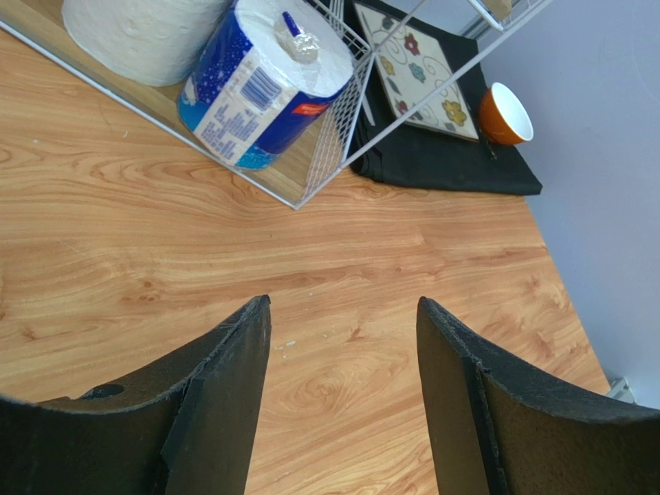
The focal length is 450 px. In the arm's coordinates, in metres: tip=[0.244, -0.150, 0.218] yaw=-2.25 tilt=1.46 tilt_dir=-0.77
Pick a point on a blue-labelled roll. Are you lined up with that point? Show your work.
Blue-labelled roll: at (260, 82)
Spot straight below the gripper: (150, 412)
Gap right in the picture ≈ -0.005 m (as if seen from straight overhead; perspective puts the point's pixel right of the landing spot)
Gap up in the picture ≈ 0.210 m
Picture right, in the arm's axes = (cos(yaw), sin(yaw)) = (cos(-2.25), sin(-2.25)) = (-0.628, -0.778)
Picture up, in the arm's axes = (-sin(yaw), cos(yaw)) = (0.778, -0.628)
Move = gap right * picture right + gap up * picture up = -0.005 * (-0.628, -0.778) + 0.210 * (0.778, -0.628) = (0.167, -0.128) m
New position = tip + move = (0.244, -0.150) + (0.167, -0.128) = (0.411, -0.278) m
Length of the move = sqrt(0.167^2 + (-0.128)^2) = 0.210 m
Lined up (within 0.02 m)? 0.210 >= 0.02, so no
